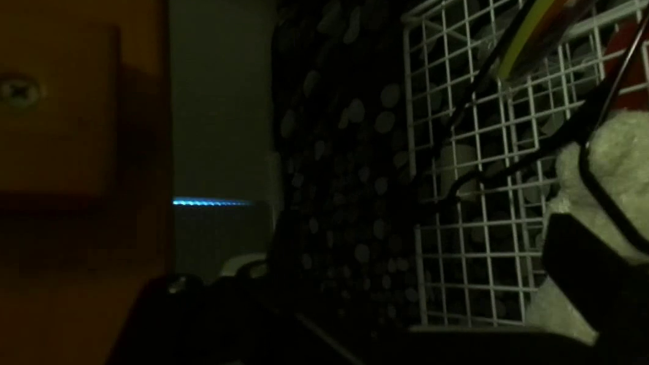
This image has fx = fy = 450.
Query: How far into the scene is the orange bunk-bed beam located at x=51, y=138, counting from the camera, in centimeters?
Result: Seen from the camera, the orange bunk-bed beam located at x=51, y=138 lies at a depth of 10.8 centimeters.
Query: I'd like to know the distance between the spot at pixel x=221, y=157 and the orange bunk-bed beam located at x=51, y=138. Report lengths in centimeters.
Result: Straight-line distance, the spot at pixel x=221, y=157 to the orange bunk-bed beam located at x=51, y=138: 121.3 centimeters.
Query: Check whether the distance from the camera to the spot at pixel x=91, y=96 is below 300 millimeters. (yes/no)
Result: yes
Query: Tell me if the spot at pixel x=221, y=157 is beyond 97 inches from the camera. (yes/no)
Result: no
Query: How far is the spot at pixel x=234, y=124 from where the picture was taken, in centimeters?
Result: The camera sees the spot at pixel x=234, y=124 at a depth of 134.0 centimeters.
